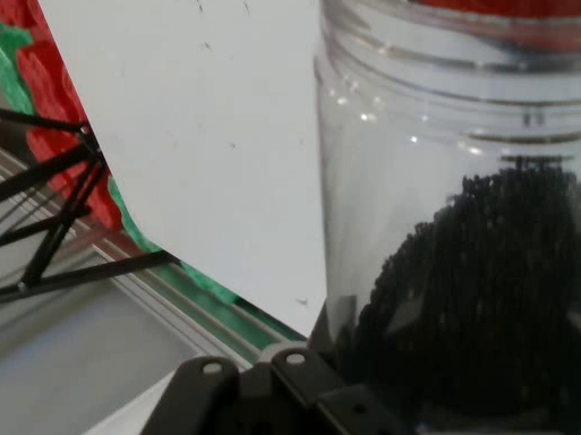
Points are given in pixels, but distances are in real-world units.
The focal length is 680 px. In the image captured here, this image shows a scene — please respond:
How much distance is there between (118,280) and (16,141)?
692mm

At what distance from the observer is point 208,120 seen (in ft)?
1.549

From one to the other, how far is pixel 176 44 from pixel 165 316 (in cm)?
50.8

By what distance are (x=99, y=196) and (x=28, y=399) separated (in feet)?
0.937

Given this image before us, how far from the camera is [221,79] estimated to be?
16.84 inches

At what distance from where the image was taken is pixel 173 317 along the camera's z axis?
87.1cm

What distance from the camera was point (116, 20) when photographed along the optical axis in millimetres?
508

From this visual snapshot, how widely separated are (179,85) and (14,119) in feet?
1.325

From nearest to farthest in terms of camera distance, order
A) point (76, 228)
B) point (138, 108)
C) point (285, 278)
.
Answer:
point (285, 278), point (138, 108), point (76, 228)

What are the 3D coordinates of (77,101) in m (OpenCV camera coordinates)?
(-0.263, -0.144, 0.856)

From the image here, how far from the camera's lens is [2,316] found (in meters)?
1.014

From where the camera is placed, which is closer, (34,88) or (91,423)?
(91,423)

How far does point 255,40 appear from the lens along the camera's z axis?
373 mm

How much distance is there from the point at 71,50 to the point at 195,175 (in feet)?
0.609

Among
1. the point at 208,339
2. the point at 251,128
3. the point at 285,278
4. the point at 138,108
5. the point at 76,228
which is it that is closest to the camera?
the point at 251,128

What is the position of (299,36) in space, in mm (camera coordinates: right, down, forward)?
(5, -90, 340)

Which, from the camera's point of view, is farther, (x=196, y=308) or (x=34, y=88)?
(x=34, y=88)

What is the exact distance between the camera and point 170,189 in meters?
0.604

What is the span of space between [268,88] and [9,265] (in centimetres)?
83.2

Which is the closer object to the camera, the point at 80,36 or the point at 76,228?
the point at 80,36

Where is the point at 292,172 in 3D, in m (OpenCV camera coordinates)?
(0.001, -0.027, 0.416)

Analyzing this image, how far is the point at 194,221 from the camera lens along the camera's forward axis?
0.594 m

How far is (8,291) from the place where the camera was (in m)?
0.709
